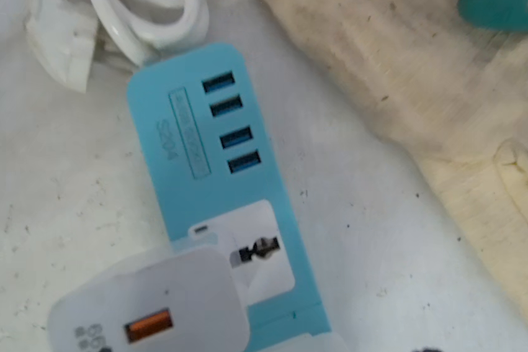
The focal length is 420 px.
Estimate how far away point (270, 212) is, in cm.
16.3
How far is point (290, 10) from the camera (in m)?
0.187
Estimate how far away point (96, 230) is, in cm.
19.1
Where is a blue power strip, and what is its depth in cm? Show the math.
Pixel: (192, 98)
Edges: (165, 222), (282, 183)
Span in the image = √((282 - 165)² + (222 - 183)²) = 123 px
Physical span ≈ 4.8 cm
Distance = focal length × physical span / span in the image = 420 × 4.8 / 123 = 16.4 cm
